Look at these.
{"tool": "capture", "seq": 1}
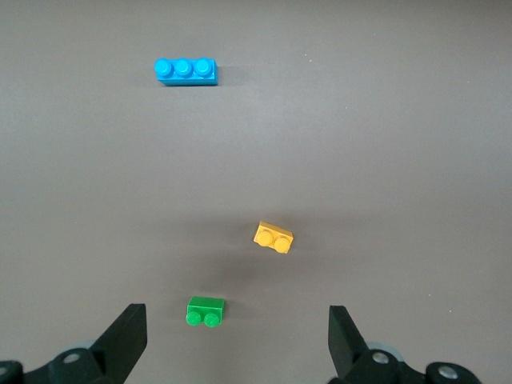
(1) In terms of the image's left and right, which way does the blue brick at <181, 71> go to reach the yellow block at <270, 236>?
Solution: right
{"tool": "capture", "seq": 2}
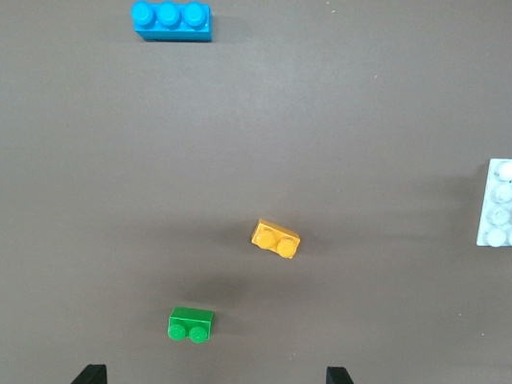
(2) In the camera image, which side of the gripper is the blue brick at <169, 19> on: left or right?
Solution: left
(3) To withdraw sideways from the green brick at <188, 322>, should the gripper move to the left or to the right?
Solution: right
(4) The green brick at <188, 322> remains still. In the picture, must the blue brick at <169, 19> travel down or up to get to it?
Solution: down
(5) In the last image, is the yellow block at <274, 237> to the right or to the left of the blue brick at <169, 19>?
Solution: right
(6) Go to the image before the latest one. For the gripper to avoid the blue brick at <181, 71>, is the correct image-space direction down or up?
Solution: down
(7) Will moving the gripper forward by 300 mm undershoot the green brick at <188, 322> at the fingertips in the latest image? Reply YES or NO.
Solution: YES
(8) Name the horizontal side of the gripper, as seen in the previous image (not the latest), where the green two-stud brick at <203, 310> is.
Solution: left
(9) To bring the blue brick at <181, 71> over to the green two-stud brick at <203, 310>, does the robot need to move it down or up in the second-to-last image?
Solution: down
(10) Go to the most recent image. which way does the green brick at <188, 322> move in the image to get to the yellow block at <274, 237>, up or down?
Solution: up
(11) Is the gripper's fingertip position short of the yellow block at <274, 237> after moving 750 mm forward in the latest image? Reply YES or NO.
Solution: NO
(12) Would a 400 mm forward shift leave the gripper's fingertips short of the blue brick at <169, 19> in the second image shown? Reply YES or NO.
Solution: NO
